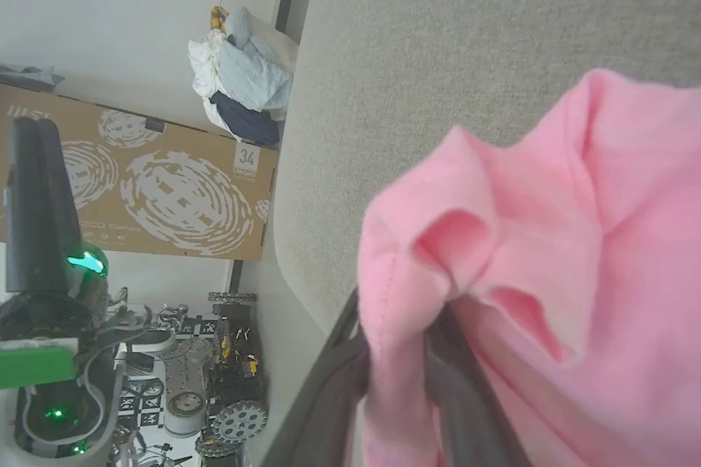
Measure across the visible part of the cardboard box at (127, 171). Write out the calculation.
True size ≈ 48.3 cm
Endpoints: (121, 250), (132, 115)
Size in the image = √((132 - 121)² + (250 - 115)²) = 135 px
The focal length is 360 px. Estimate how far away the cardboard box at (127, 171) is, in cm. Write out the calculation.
Distance from the camera = focal length × true size / size in the image = 360 × 48.3 / 135 = 128.8 cm
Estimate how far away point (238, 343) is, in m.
1.519
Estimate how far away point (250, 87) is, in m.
1.194
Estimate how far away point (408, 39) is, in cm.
20.3
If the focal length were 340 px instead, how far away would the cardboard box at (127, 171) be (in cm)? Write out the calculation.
Distance from the camera = focal length × true size / size in the image = 340 × 48.3 / 135 = 121.6 cm
